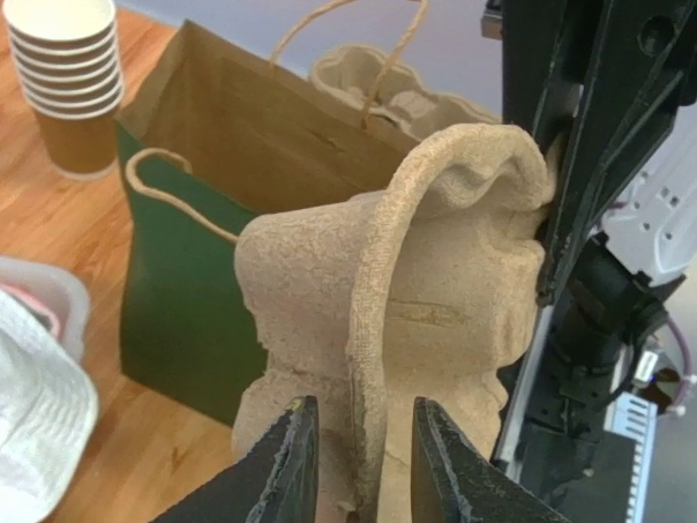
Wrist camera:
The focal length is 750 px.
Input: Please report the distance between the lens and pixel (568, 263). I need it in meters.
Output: 0.222 m
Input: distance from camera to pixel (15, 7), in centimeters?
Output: 64.1 cm
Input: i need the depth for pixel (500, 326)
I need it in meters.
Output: 0.196 m
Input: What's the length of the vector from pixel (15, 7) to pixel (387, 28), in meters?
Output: 0.423 m
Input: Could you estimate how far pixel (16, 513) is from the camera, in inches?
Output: 16.8 in
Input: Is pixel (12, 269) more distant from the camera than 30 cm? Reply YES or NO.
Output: YES
